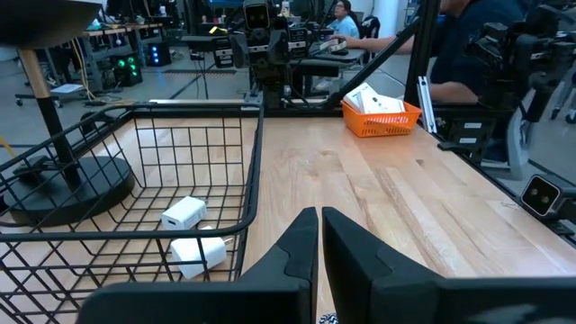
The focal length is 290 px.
Between the point at [330, 211] and the point at [560, 104], the more distant from the lens is the point at [560, 104].
By my estimate, the point at [217, 200] is 42 cm from the camera.
The z-distance from the camera to the point at [119, 136] is 62 cm.
Comparing how far the point at [156, 114] and the point at [124, 38] are from the camera, the nearer is the point at [156, 114].
Along the camera's viewing axis, the point at [273, 82] is 72 cm out.
The direct distance between the point at [119, 136] and the point at [330, 211] works out to 65 cm.
